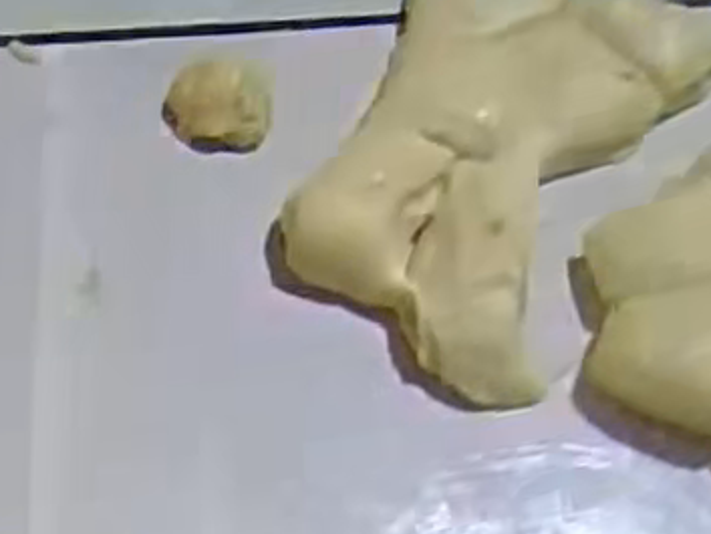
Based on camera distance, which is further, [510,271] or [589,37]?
[589,37]

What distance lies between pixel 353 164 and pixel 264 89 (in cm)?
4.1

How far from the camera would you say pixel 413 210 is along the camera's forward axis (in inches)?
16.39

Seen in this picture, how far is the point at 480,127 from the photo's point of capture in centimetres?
43.1

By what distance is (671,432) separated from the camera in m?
0.388

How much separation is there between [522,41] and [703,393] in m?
0.136

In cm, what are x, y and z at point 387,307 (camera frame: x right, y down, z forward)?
(0.9, 1.2, 40.1)

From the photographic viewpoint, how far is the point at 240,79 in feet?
1.431

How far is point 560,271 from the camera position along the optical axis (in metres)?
0.429

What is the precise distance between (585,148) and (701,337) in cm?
8.3

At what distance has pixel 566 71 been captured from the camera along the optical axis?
450 millimetres

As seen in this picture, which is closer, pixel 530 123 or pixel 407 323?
pixel 407 323

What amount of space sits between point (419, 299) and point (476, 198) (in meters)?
0.042

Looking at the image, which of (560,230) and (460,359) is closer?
(460,359)

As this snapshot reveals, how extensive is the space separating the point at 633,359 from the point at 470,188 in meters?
0.072

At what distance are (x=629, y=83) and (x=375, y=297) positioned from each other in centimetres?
12.4

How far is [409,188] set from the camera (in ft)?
1.371

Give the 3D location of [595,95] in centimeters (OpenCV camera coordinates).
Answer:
(7.9, -5.7, 44.8)

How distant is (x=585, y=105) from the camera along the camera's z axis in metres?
0.444

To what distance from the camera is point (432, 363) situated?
39.2cm

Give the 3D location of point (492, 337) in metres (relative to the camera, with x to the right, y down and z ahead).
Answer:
(0.039, 0.020, 0.387)
